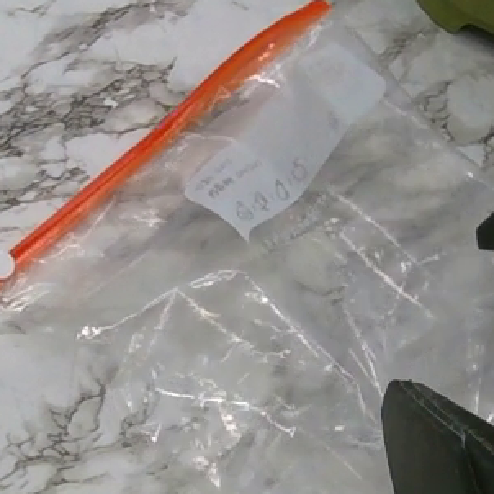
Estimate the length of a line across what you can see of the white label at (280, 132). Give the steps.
Real size ≈ 5.6 cm
Opposite edges: (257, 111), (319, 168)
Size in the image = √((319 − 257)² + (168 − 111)²) = 84 px
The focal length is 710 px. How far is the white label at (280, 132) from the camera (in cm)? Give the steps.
Depth = focal length × real size / size in the image = 710 × 5.6 / 84 = 47.3 cm
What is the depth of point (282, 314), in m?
0.407
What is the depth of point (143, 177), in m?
0.427
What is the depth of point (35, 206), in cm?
40.7
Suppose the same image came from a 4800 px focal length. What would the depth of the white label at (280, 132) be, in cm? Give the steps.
Depth = focal length × real size / size in the image = 4800 × 5.6 / 84 = 320.0 cm
